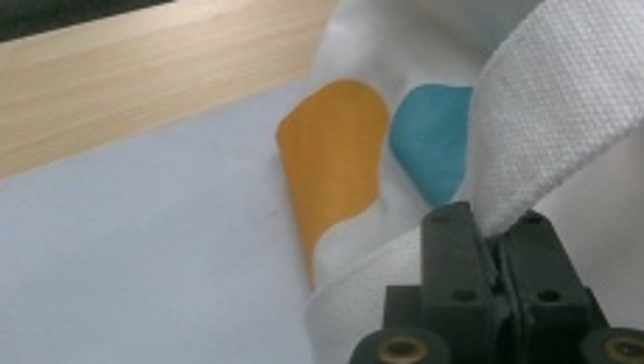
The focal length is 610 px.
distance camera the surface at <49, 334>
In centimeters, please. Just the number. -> 23.6
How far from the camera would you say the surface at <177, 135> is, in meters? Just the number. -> 0.292
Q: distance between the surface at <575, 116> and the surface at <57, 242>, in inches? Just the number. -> 8.8
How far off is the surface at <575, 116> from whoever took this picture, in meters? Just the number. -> 0.085
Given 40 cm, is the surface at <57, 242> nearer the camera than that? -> yes
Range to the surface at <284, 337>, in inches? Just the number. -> 9.4
